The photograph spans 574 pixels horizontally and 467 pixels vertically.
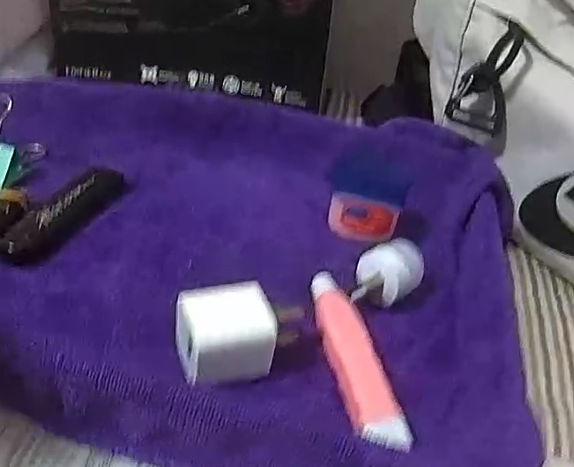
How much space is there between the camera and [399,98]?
1.343 ft

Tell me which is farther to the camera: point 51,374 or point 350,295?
point 350,295

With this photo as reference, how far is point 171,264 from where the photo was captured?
0.778ft

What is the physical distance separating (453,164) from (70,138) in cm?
22.6

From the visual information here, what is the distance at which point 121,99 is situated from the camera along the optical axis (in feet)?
1.045

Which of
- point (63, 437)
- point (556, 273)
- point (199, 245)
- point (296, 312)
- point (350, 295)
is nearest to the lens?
point (63, 437)

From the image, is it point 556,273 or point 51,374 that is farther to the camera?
point 556,273

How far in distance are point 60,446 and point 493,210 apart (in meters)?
0.225

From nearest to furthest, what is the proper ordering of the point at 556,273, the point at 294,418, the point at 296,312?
the point at 294,418 < the point at 296,312 < the point at 556,273

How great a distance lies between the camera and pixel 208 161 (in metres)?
0.312

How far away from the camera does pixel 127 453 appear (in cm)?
15.6

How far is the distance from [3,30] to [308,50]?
8.95 inches

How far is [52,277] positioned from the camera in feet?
0.723

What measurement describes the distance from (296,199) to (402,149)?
6.8cm

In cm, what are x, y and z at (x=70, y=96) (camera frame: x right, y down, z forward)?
(-12.9, -9.3, 32.1)

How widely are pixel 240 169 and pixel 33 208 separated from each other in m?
0.116

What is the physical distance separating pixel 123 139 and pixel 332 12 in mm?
167

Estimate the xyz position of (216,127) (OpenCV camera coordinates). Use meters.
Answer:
(-0.038, -0.063, 0.314)

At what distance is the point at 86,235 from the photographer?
0.247 m

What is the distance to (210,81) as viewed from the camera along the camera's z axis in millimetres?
396

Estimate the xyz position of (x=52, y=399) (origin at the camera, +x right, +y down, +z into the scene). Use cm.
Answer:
(-7.2, 5.0, 15.0)

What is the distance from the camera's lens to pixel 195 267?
0.238m

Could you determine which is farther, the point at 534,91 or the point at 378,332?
the point at 534,91
